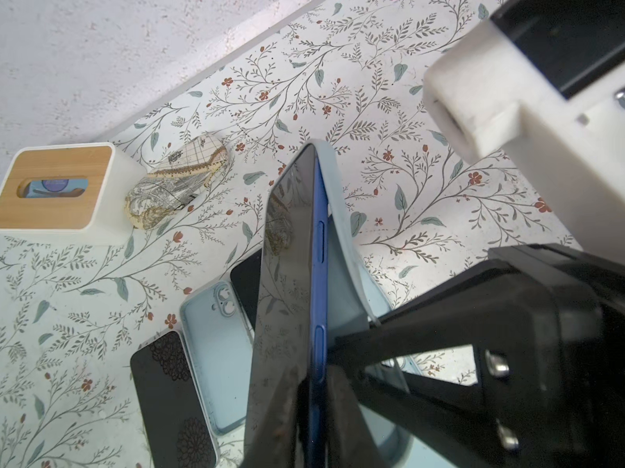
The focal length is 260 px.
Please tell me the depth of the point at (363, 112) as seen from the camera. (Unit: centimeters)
Approx. 36.8 centimeters.
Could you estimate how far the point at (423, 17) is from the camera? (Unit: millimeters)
Approx. 395 millimeters.
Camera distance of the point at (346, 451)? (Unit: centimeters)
Approx. 5.9 centimeters.
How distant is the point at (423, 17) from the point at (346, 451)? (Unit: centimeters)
Approx. 51.5 centimeters.
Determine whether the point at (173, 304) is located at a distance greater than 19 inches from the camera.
No.
